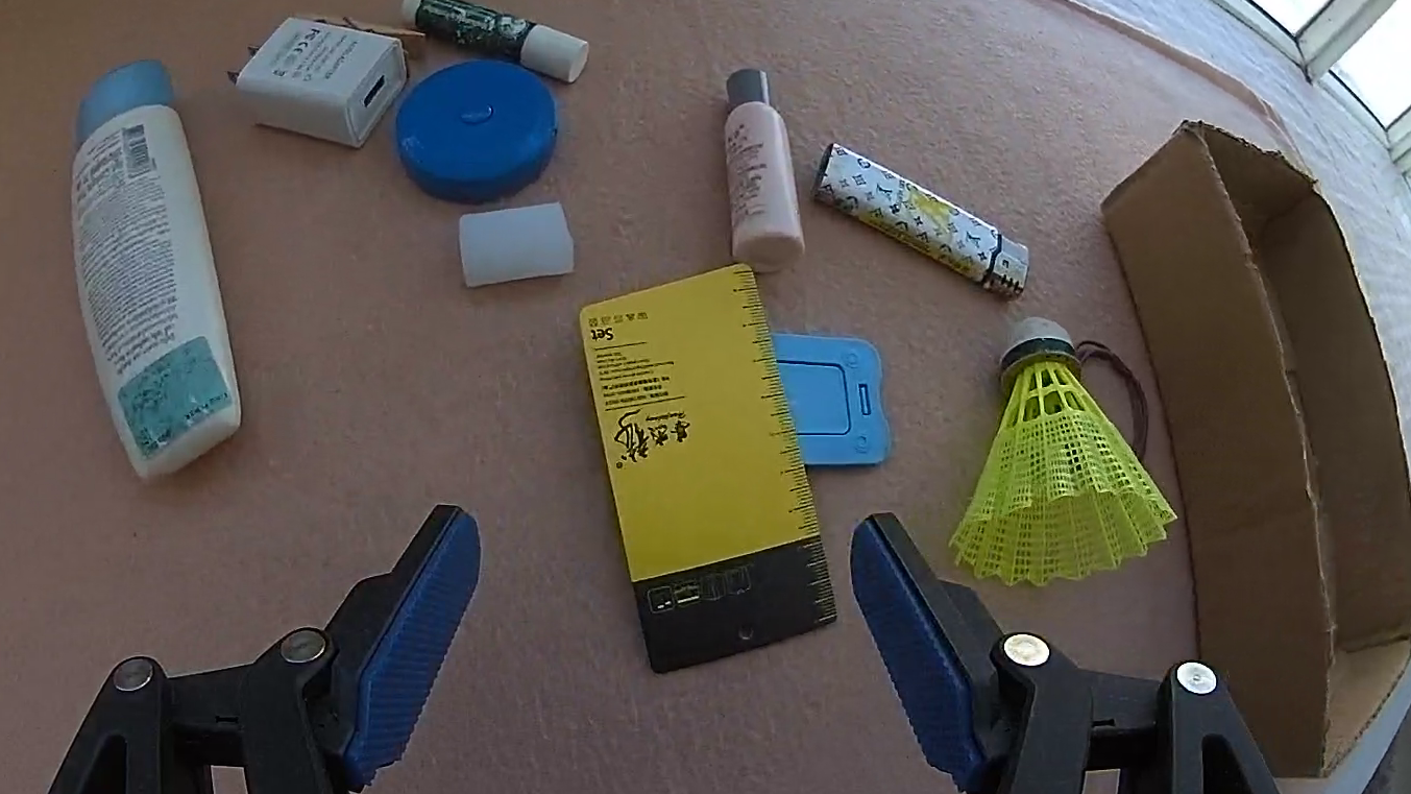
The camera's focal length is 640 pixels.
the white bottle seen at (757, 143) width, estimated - 1.9 cm
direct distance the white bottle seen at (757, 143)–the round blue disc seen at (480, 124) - 8.2 cm
